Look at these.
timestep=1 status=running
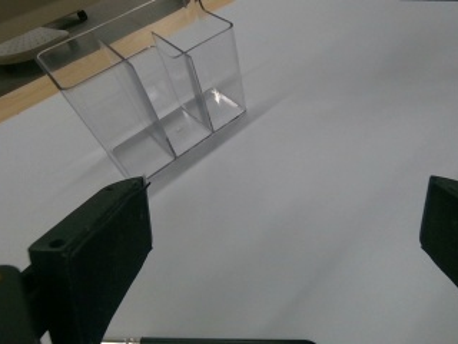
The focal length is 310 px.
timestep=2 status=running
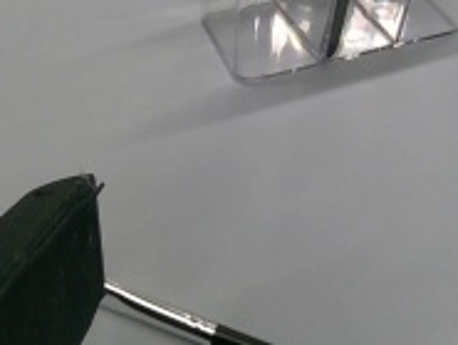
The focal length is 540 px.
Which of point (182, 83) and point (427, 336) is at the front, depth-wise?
point (427, 336)
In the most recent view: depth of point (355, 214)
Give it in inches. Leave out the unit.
8.0
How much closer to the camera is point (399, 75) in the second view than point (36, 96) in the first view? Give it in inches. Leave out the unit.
6.3
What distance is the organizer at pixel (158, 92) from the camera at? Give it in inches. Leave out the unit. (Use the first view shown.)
8.8
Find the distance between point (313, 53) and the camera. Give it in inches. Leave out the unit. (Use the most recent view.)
9.9
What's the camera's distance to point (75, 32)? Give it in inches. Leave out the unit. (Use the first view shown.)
72.0
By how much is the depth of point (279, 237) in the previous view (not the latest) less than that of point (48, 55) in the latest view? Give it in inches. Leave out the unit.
1.8
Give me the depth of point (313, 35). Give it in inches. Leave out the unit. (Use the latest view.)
9.5
